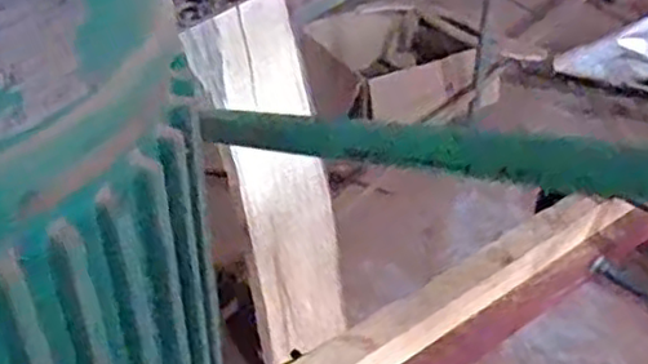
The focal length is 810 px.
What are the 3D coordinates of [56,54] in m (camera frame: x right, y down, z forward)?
(-0.063, -0.030, 0.188)

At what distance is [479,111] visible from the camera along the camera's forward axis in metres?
2.38

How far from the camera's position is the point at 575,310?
1.88 metres

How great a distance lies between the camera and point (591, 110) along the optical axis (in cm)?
254.2

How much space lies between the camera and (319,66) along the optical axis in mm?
2392

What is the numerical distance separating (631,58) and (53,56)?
267.0cm

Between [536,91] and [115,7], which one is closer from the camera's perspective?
[115,7]

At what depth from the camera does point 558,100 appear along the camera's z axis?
8.432ft

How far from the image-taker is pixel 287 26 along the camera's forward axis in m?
1.48

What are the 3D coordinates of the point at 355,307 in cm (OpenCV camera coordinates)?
(7.9, 32.1, 205.6)

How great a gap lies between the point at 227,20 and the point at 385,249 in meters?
0.88

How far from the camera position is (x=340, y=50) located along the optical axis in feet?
9.09

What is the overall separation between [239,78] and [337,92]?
3.284ft

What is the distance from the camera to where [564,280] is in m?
0.72

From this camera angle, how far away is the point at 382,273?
207.3 centimetres

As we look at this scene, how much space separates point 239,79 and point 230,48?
0.06 m

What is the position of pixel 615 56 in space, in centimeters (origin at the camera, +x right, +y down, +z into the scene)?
(91.1, -39.2, 263.2)

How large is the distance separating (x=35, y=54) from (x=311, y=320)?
1542mm

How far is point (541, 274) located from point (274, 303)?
94.8cm
